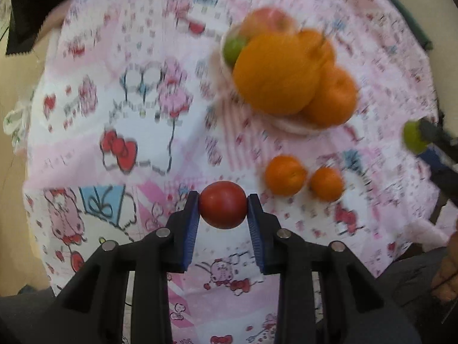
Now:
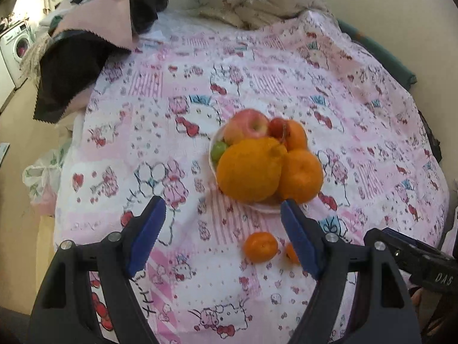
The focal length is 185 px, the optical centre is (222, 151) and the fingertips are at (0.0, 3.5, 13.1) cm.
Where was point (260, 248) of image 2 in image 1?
[289, 178]
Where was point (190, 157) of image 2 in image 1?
[194, 57]
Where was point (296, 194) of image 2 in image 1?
[331, 114]
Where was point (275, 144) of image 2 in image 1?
[318, 42]
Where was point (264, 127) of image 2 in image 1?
[291, 27]
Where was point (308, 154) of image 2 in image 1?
[341, 70]
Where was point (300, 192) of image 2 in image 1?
[336, 111]
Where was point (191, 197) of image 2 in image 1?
[196, 106]
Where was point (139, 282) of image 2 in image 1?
[129, 231]
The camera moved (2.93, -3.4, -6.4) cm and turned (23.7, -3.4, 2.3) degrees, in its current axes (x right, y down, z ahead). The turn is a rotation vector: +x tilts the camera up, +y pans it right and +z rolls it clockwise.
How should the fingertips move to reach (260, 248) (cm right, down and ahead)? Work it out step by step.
Same point in image 1: (289, 178)
Lens distortion: significant, but it mostly cancels in the depth
With the camera's turn undone = (289, 178) rotated by (-23.7, 3.4, -2.3) degrees = (317, 265)
Parallax in x = 317 - 260 = 57 px
Pixels from centre = 317 - 222 = 95 px
Depth = (focal length * move right - pixels from centre * move ahead) / parallax = (185 * 2.93 - 95 * (-6.4)) / 57 = (542.05 - (-608)) / 57 = 1150.05 / 57 = 20.2 cm
Right of the camera: about 4.7 cm
Down from the camera: about 12.0 cm
From the fingertips = (right, down, depth) - fingertips = (4.7, 12.0, 20.2) - (0.0, 3.5, 13.1) = (4.7, 8.5, 7.1) cm
Between the fingers? no
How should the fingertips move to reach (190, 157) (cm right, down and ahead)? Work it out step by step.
Same point in image 1: (194, 57)
Lens distortion: too large to triangulate
Depth by eye: about 31.0 cm
Right of the camera = (x - centre x) * depth / focal length = (190 - 222) * 31.0 / 185 = -5.4 cm
Down from the camera = (y - centre y) * depth / focal length = (157 - 151) * 31.0 / 185 = 1.0 cm
From the fingertips = (right, down, depth) - fingertips = (-5.4, 1.0, 31.0) - (0.0, 3.5, 13.1) = (-5.4, -2.5, 17.9) cm
Between the fingers? no
